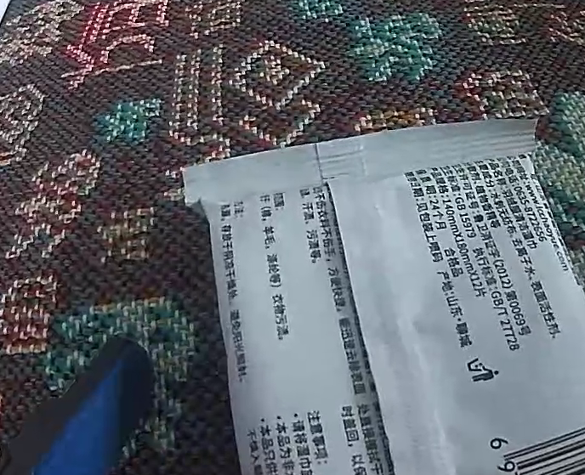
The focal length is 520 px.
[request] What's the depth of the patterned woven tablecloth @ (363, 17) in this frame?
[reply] 6.8 inches
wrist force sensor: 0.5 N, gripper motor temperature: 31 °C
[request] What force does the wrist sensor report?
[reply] 0.5 N
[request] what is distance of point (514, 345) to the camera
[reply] 3.5 inches
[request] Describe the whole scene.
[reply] A white packet with dark Chinese text and part of a barcode lies back side up on a dark woven fabric. The fabric has a colourful pattern in red, teal and cream. A blurry black and blue object, probably part of the gripper, pokes in at the lower left.
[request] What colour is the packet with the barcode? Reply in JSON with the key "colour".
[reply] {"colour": "white"}
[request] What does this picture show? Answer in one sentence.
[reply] It shows a white packet printed with Chinese text lying on a patterned woven fabric, with a black and blue object at the lower left.
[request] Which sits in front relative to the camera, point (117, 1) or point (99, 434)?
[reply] point (99, 434)
